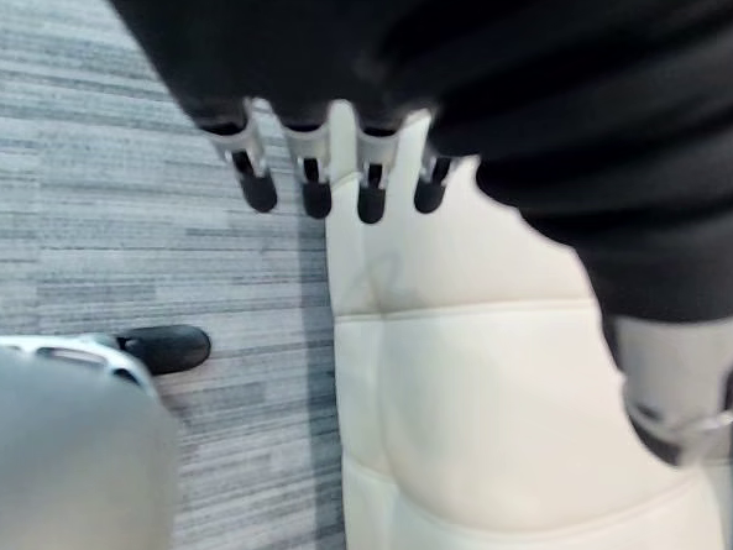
nearer to lens (the spot at pixel (120, 277) / the spot at pixel (451, 466)):
The spot at pixel (451, 466)
the spot at pixel (9, 93) distance to camera:
19.8 in
depth to the spot at pixel (252, 425):
22.7 in
